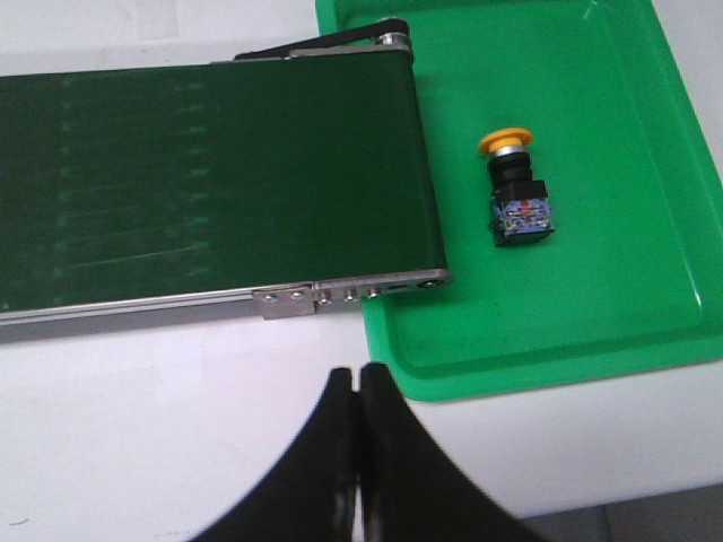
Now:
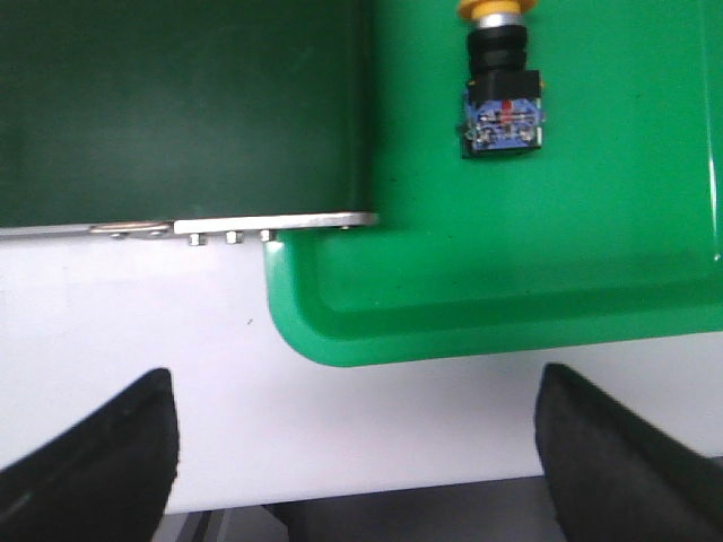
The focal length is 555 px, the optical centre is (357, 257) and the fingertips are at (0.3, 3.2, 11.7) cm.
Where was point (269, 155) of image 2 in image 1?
[375, 233]
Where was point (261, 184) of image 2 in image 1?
[372, 253]
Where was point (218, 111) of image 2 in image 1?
[336, 203]
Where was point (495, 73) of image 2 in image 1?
[513, 183]
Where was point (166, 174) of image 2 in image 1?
[306, 250]
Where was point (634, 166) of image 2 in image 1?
[623, 246]
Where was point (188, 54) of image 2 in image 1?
[314, 172]
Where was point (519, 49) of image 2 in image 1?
[527, 167]
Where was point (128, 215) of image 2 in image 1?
[280, 279]
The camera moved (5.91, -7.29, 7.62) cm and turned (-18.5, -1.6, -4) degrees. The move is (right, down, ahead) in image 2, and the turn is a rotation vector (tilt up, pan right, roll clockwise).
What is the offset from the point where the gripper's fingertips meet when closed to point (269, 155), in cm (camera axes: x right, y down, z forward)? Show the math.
Match in image 1: (375, 233)
Lens distortion: small
Without the rotation = (375, 233) rotated by (18.5, 1.6, 4) degrees = (401, 46)
Disparity in x = 401 - 269 = 132 px
Pixels from centre = 401 - 357 = 44 px
Depth = (focal length * move right - pixels from centre * move ahead) / disparity = (555 * 5.91 - 44 * 7.62) / 132 = (3280.05 - 335.28) / 132 = 2944.77 / 132 = 22.3 cm
Right of the camera = (x - centre x) * depth / focal length = (269 - 357) * 22.3 / 555 = -3.5 cm
Down from the camera = (y - centre y) * depth / focal length = (155 - 257) * 22.3 / 555 = -4.1 cm
From the fingertips = (right, down, depth) - fingertips = (-3.5, -4.1, 22.3) - (0.3, 3.2, 11.7) = (-3.8, -7.3, 10.6) cm
Between the fingers? no
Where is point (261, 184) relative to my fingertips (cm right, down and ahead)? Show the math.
Match in image 1: (372, 253)
Lens distortion: small
Without the rotation = (372, 253) rotated by (18.5, 1.6, 4) degrees = (396, 69)
Disparity in x = 396 - 261 = 135 px
Pixels from centre = 396 - 357 = 39 px
Depth = (focal length * move right - pixels from centre * move ahead) / disparity = (555 * 5.91 - 39 * 7.62) / 135 = (3280.05 - 297.18) / 135 = 2982.87 / 135 = 22.1 cm
Right of the camera = (x - centre x) * depth / focal length = (261 - 357) * 22.1 / 555 = -3.8 cm
Down from the camera = (y - centre y) * depth / focal length = (184 - 257) * 22.1 / 555 = -2.9 cm
From the fingertips = (right, down, depth) - fingertips = (-3.8, -2.9, 22.1) - (0.3, 3.2, 11.7) = (-4.1, -6.1, 10.4) cm
Between the fingers? no
